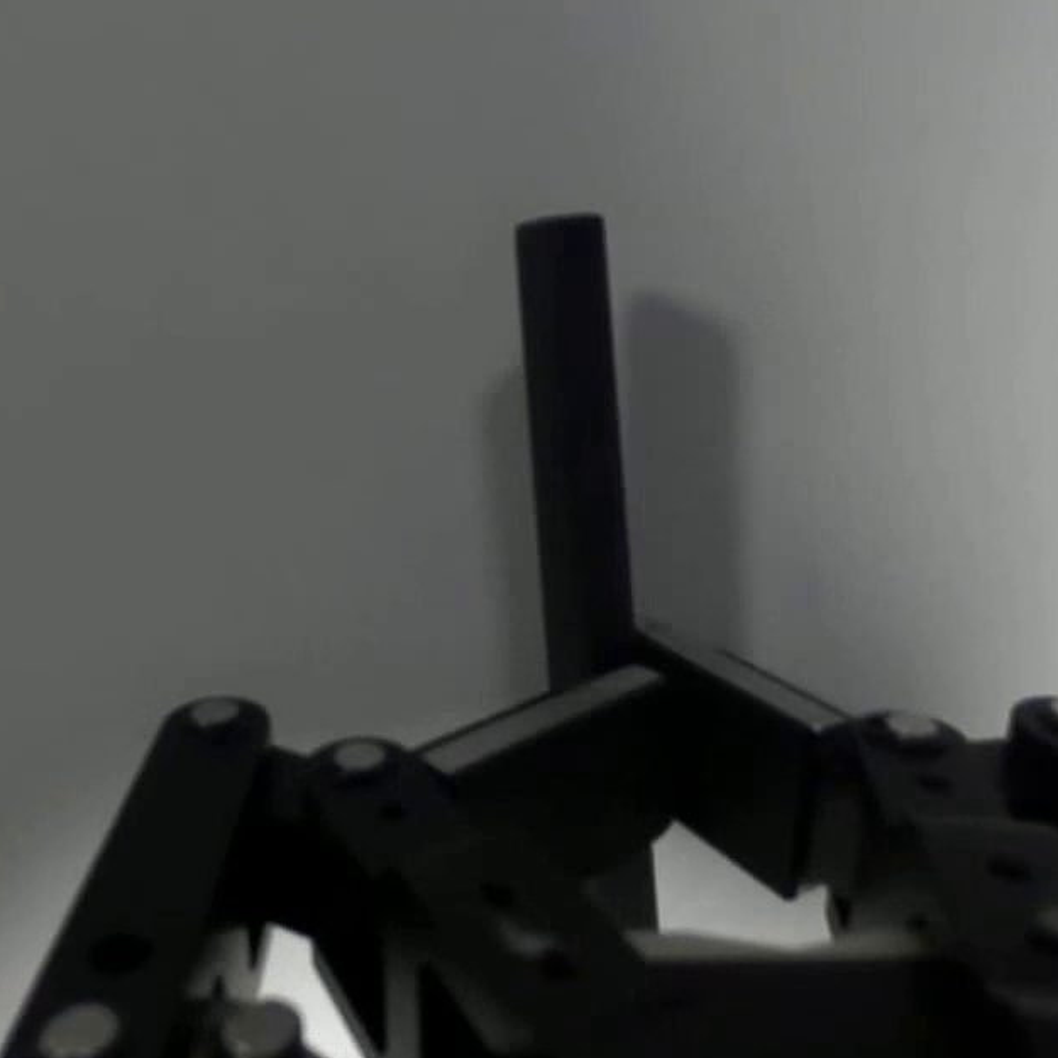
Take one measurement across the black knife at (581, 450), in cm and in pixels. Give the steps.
True size: about 1.2 cm
Edge pixels: (530, 455), (620, 448)
Size in the image = sqrt((620 - 530)^2 + (455 - 448)^2) = 90 px
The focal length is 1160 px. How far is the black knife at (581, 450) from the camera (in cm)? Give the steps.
Distance from the camera = focal length * true size / size in the image = 1160 * 1.2 / 90 = 15.5 cm
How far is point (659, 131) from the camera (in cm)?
15.6
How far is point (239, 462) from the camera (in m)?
0.16
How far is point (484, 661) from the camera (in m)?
0.16
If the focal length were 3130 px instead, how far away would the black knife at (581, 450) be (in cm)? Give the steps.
Distance from the camera = focal length * true size / size in the image = 3130 * 1.2 / 90 = 41.7 cm
